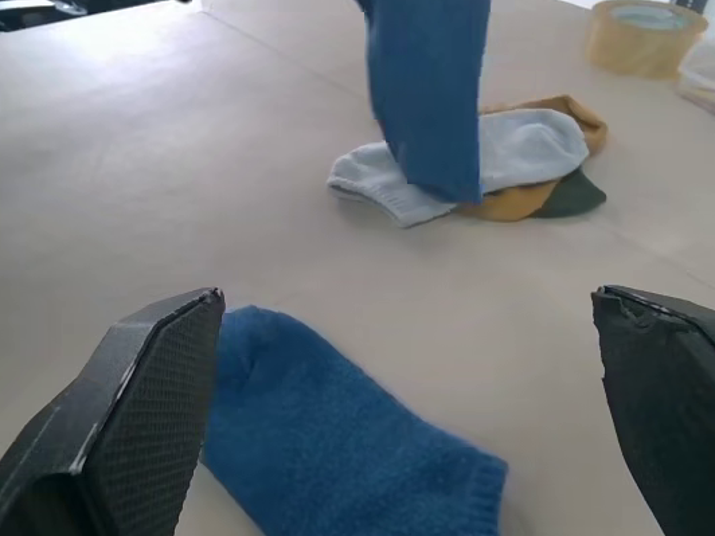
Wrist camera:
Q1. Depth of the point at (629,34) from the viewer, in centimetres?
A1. ~50.9cm

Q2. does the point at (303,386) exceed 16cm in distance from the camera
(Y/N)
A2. Y

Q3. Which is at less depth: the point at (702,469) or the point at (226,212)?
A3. the point at (702,469)

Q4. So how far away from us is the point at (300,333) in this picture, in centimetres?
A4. ~25.9cm

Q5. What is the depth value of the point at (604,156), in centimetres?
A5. ~41.1cm

